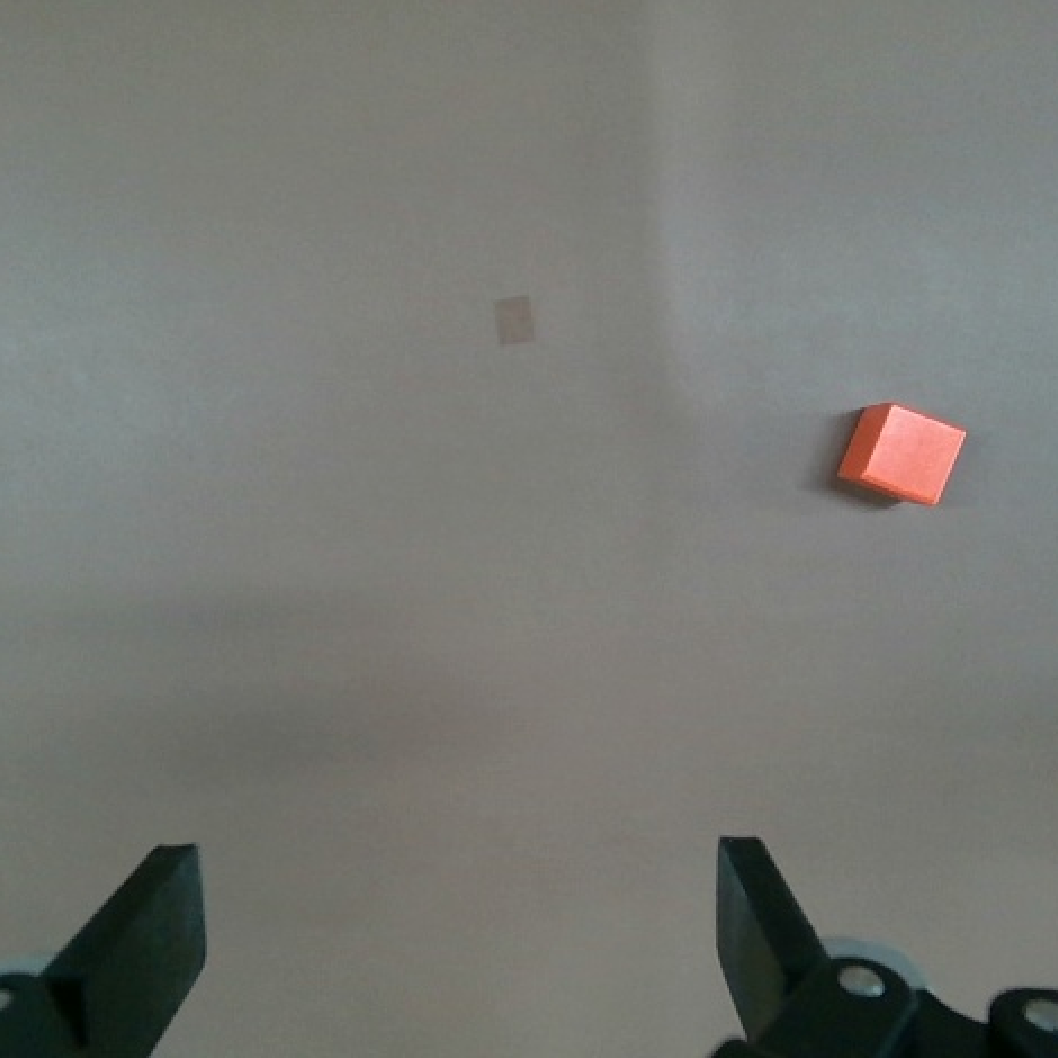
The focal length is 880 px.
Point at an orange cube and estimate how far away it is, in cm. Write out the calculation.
Pixel: (899, 455)
Opposite edges: (849, 437), (951, 474)
Span in pixels = √((951 − 849)² + (474 − 437)²) = 109 px
Actual span ≈ 6.3 cm
Depth = focal length × actual span ÷ span in pixels = 880 × 6.3 ÷ 109 = 50.9 cm
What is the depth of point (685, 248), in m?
0.56
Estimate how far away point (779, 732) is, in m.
0.59
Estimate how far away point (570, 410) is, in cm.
57.1
